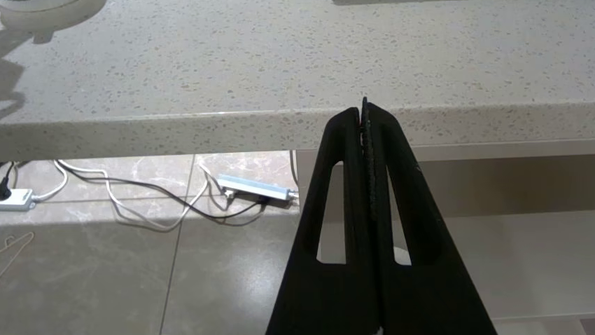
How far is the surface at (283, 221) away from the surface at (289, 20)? ~1.006 m
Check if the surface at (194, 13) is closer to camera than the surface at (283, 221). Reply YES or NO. YES
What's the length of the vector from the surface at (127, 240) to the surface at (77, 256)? ~0.137 m
